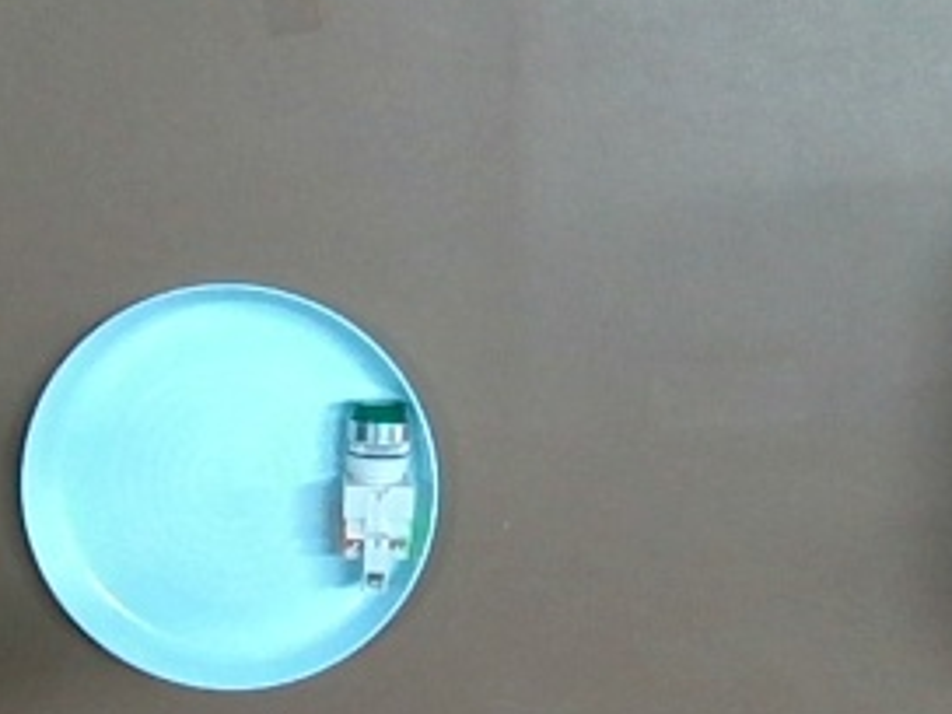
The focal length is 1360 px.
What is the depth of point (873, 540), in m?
0.623
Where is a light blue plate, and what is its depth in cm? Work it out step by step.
Location: (183, 449)
Opposite edges: (22, 486), (439, 486)
Size in pixels = 439 - 22 = 417 px
Physical size: about 18.6 cm
Depth = focal length * physical size / size in pixels = 1360 * 18.6 / 417 = 60.7 cm
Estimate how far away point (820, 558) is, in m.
0.625
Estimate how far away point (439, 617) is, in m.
0.629
